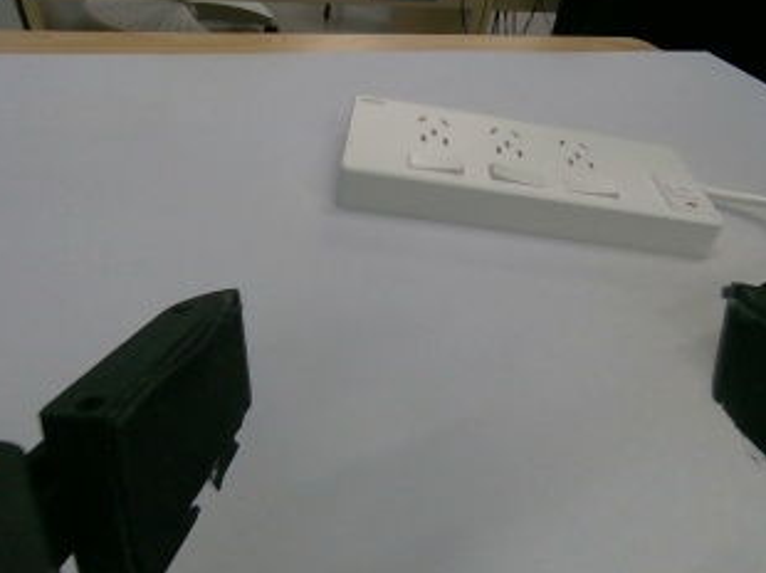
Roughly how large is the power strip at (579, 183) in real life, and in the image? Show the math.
True span ≈ 20.7 cm
Opposite edges: (346, 150), (710, 202)
Apparent span = √((710 - 346)² + (202 - 150)²) = 368 px
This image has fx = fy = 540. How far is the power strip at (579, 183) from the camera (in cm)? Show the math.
Depth = focal length × true span / apparent span = 540 × 20.7 / 368 = 30.4 cm
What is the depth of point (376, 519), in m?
0.167
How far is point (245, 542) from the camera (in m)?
0.155
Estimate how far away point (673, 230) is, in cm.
29.7
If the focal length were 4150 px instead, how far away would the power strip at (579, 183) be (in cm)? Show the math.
Depth = focal length × true span / apparent span = 4150 × 20.7 / 368 = 233.4 cm
